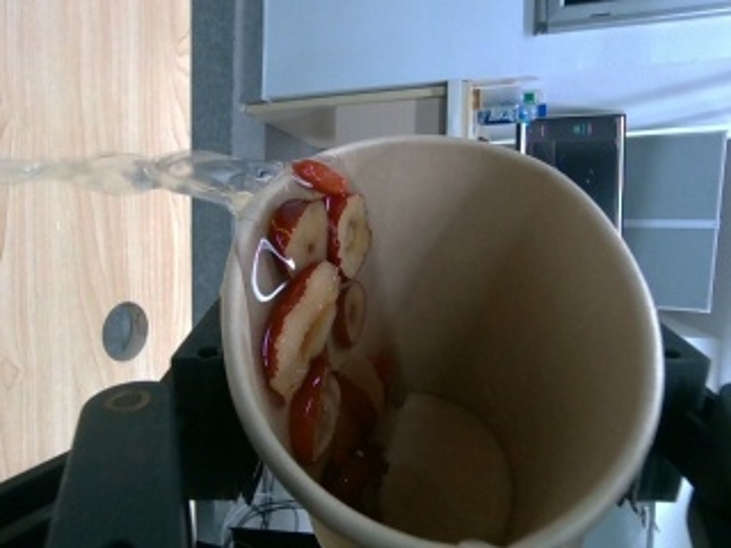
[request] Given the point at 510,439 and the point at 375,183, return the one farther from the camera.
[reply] point at 510,439
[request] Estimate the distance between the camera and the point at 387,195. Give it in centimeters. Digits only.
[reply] 10.5
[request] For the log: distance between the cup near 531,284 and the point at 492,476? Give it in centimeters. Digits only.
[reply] 5.6
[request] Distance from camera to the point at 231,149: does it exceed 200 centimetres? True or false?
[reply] False.
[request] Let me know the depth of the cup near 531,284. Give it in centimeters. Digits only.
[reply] 10.4
